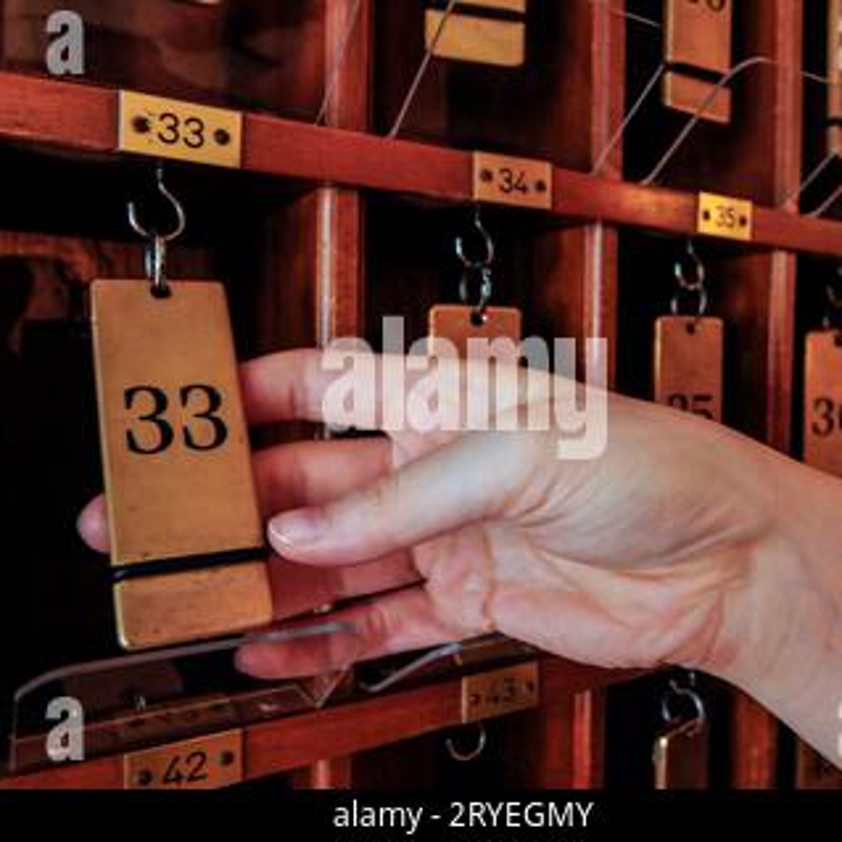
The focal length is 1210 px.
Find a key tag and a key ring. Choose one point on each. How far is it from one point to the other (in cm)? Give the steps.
Key tag: pixel (175, 457), depth ≈ 29.9 cm
Key ring: pixel (157, 236), depth ≈ 30.7 cm
Offset across the image ≈ 5.6 cm
Depth offset = 30.7 − 29.9 = 0.8 cm
Straight-line distance = √(offset across the image² + depth offset²) = √(5.6² + 0.8²) = 5.7 cm
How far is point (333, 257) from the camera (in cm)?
34.4
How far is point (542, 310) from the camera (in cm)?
41.2
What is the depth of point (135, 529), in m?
0.291
